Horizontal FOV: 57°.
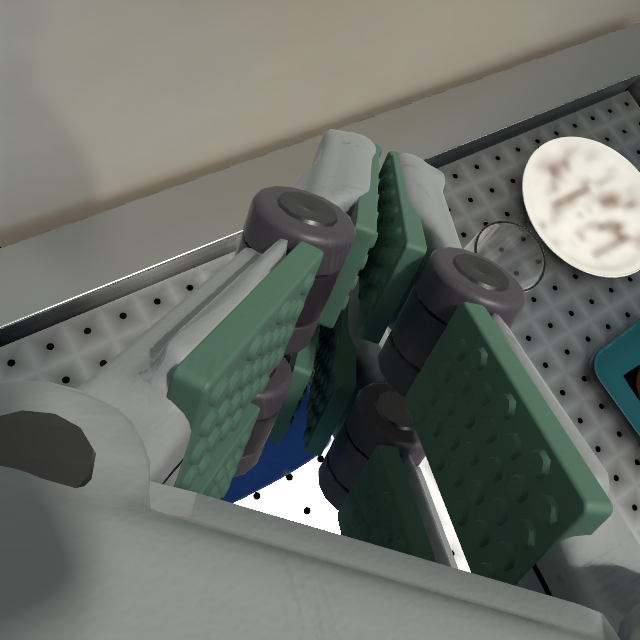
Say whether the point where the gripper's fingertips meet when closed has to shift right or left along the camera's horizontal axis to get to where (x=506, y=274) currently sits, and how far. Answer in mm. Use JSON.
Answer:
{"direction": "right", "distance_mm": 24}

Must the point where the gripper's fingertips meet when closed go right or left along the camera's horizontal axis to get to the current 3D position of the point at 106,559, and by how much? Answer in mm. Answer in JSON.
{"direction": "left", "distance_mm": 17}

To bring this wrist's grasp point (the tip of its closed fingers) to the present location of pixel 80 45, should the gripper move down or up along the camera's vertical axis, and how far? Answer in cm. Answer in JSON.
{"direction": "up", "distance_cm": 18.1}

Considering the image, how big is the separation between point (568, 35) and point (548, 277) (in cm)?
37.2

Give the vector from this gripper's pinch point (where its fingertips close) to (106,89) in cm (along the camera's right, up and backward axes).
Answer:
(-17.2, 17.1, -33.3)

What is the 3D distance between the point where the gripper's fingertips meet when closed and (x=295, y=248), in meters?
0.05

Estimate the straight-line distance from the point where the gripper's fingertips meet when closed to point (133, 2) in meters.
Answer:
0.36

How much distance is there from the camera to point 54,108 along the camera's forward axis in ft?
1.48

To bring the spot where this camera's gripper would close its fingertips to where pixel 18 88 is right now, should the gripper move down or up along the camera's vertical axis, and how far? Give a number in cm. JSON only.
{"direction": "up", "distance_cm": 15.4}

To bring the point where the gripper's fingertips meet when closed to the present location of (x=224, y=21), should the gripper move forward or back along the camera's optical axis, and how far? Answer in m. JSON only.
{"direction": "forward", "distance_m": 0.331}

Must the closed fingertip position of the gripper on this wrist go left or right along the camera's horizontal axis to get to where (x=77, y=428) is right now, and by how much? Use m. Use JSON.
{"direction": "left", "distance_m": 0.022}

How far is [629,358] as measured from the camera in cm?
70.7

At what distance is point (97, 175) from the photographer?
0.56 meters

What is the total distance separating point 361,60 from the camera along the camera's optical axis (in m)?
0.61

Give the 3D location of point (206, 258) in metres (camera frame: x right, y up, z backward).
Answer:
(-0.120, 0.065, -0.624)

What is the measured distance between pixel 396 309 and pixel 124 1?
392 millimetres

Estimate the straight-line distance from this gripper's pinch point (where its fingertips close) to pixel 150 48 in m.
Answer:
0.40

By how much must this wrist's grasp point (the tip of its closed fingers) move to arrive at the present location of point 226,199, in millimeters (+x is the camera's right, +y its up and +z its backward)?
(-102, 116, -487)

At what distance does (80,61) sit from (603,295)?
2.055ft

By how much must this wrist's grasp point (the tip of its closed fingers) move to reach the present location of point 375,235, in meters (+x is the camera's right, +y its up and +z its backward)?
(0.004, 0.004, 0.036)
